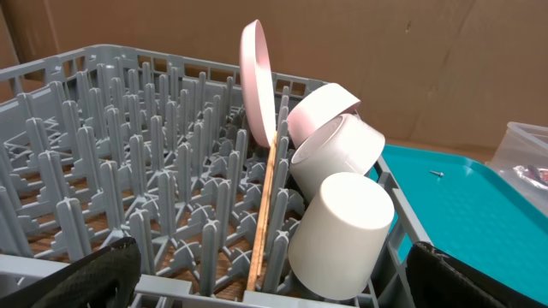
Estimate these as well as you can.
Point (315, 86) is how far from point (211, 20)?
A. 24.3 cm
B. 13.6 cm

A.

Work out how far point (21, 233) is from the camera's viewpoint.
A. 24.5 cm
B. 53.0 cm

A.

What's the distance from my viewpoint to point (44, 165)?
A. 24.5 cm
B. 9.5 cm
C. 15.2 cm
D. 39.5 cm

A.

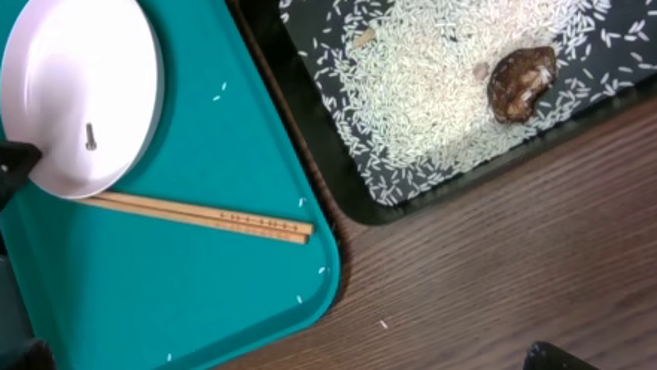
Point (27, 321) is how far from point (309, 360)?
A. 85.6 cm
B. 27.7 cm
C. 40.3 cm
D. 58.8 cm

B.

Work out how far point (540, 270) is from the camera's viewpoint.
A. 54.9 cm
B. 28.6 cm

B.

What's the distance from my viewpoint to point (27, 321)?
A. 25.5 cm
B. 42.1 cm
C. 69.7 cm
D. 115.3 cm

B.

